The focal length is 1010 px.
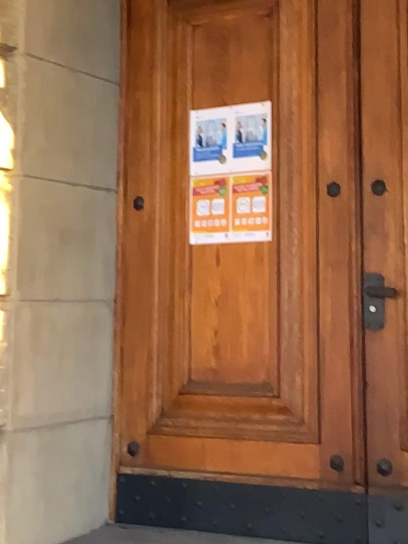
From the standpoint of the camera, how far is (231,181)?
173 inches

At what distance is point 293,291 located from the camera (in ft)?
13.9

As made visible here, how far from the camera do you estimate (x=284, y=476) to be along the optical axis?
167 inches

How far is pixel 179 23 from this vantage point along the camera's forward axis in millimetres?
4584

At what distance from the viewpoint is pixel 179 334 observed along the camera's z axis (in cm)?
451

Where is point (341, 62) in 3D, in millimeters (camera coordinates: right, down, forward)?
(571, -874, 4143)

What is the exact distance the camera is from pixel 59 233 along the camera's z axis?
438 cm

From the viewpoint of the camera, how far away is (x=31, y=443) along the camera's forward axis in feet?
13.9

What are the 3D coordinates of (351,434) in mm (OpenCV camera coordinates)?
(586, 642, 4080)

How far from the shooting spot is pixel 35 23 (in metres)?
4.27

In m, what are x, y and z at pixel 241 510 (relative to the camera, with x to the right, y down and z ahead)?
(0.16, 0.98, 4.31)

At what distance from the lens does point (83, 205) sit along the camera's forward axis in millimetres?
4537
